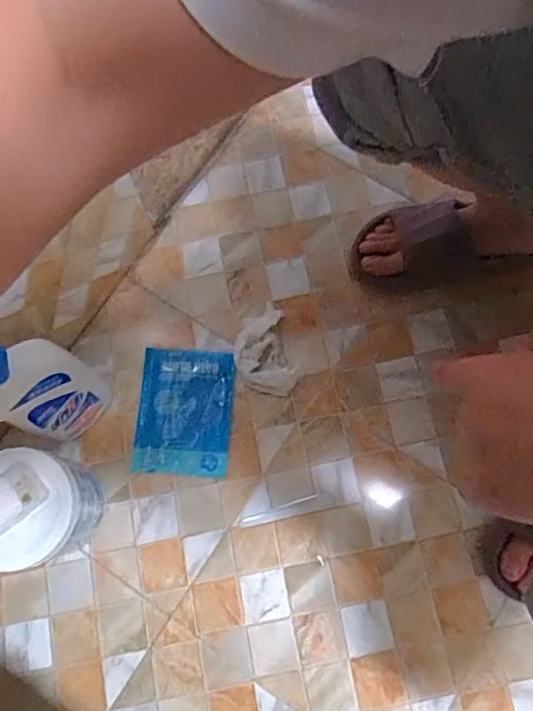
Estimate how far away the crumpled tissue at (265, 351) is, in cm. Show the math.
Opposite edges: (267, 305), (287, 395)
Physical span ≈ 11.3 cm
Span in the image = √((287 - 267)² + (395 - 305)²) = 92 px
Focal length ≈ 540 px
Depth = focal length · physical span / span in the image = 540 · 11.3 / 92 = 66.3 cm
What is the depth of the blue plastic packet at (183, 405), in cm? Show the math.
Opposite edges: (183, 349), (183, 476)
Physical span ≈ 15.3 cm
Span in the image = 476 - 349 = 127 px
Depth = focal length · physical span / span in the image = 540 · 15.3 / 127 = 65.1 cm
